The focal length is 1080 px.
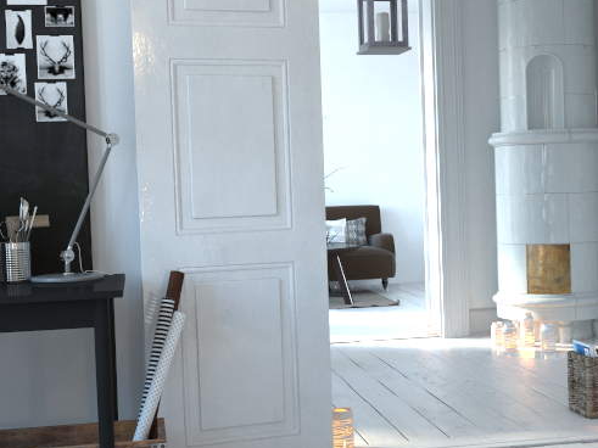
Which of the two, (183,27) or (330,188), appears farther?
(330,188)

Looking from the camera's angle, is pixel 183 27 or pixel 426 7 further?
pixel 426 7

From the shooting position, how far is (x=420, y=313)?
28.2ft

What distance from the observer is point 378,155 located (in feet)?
36.6

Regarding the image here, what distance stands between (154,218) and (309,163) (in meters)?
0.59

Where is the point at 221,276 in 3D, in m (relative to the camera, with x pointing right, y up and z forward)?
(-0.27, -0.19, 3.80)

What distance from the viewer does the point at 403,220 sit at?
36.8 feet

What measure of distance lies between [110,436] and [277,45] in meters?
1.49

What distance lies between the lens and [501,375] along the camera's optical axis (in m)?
5.69

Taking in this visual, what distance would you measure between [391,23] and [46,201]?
2276 mm

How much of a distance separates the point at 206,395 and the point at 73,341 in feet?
1.67

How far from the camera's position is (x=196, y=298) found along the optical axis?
12.4ft

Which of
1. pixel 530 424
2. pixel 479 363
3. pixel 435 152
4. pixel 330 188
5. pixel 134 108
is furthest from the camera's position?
pixel 330 188

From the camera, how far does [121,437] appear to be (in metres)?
3.59

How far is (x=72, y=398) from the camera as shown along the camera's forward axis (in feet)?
12.7

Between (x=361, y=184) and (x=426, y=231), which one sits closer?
(x=426, y=231)

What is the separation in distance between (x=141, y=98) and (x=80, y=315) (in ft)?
2.92

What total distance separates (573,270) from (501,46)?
1518mm

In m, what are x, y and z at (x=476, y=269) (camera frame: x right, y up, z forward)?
(1.20, -0.31, 7.22)

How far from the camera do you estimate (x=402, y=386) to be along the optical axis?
5502 mm

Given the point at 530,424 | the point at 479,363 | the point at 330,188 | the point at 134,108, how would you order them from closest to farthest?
1. the point at 134,108
2. the point at 530,424
3. the point at 479,363
4. the point at 330,188

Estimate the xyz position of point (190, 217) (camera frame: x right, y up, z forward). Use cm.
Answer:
(-37, 2, 377)

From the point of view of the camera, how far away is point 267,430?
12.7 feet
